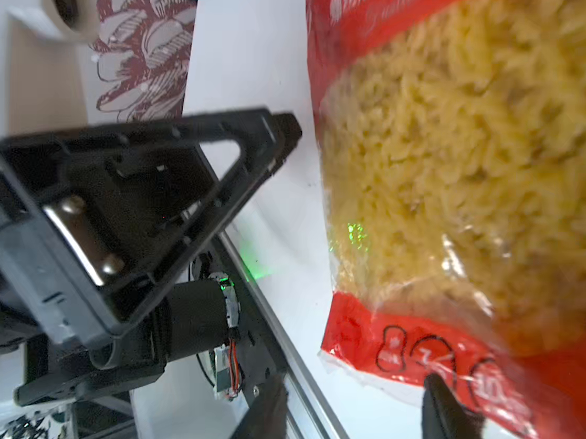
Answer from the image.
Of the spot at <566, 77> and the spot at <57, 150>, which lies nearer to the camera? Answer in JSON.
Answer: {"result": "spot at <566, 77>"}
How far does the spot at <551, 4> sit from the spot at <80, 239>? Measure in inches. No need to be exact. Answer in JSON.
Answer: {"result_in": 6}
Find the depth of the spot at <512, 118>. Measure in inches. No need to be exact. Answer in JSON.
Answer: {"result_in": 4}
the camera and the spot at <342, 404> less than 23 in apart? Answer in JSON.
Answer: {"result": true}
What's the depth to the spot at <551, 4>? Measure in inches. No need to be exact. Answer in JSON.
Answer: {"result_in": 3}
I'd like the distance from the camera to the spot at <576, 134>. Measure in inches. No need to be exact. Answer in JSON.
Answer: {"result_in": 3}
camera to the spot at <80, 239> distance pls
Measure in inches. No need to be exact. Answer in JSON.
Answer: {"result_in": 5}
